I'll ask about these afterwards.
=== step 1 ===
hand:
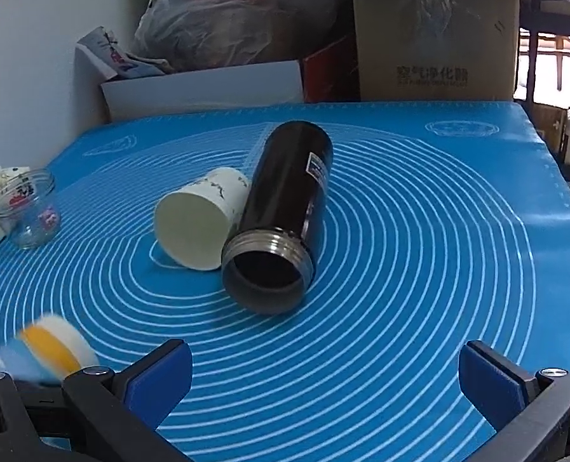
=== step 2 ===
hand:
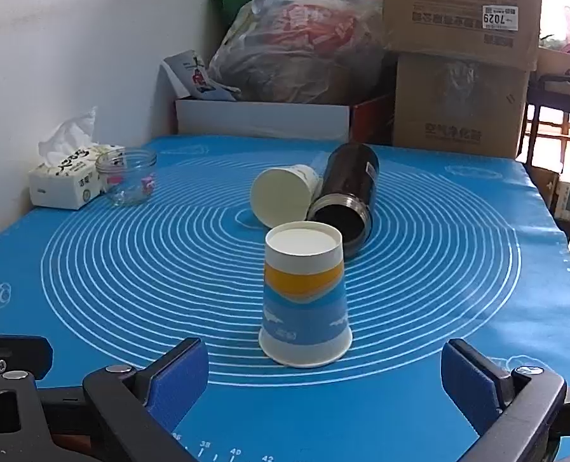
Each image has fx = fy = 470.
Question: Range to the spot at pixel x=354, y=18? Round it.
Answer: 84 cm.

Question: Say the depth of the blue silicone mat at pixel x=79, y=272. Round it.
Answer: 44 cm.

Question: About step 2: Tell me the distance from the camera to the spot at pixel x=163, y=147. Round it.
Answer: 82 cm.

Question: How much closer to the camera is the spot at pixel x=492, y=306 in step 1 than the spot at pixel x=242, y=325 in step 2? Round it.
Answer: 7 cm.

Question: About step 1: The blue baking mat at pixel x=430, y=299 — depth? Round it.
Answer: 31 cm.

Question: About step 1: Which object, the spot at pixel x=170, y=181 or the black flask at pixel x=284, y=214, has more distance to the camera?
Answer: The spot at pixel x=170, y=181.

